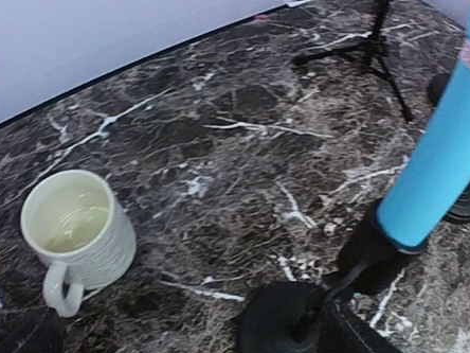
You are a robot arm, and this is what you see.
If the gripper must move away from the cream mug, should it shift right or left in this view?

Right.

As seen from the camera, a string stretched from the gripper to the cream mug would run in which direction, right or left?

Left.

